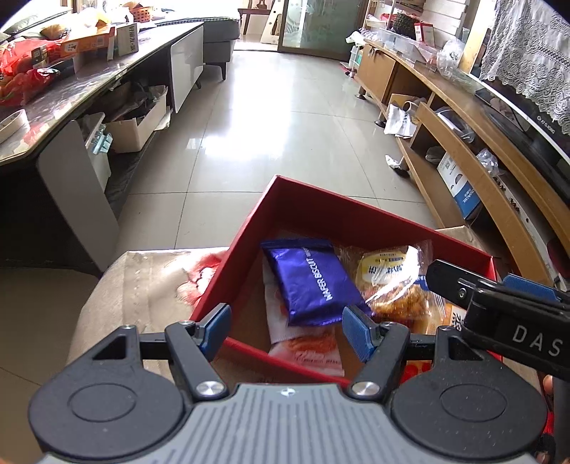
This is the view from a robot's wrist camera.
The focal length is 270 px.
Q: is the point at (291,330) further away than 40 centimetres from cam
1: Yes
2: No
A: 2
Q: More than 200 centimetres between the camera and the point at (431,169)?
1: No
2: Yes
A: 1
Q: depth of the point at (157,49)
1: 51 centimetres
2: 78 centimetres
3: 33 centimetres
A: 1
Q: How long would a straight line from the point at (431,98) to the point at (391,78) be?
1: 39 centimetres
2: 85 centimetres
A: 1
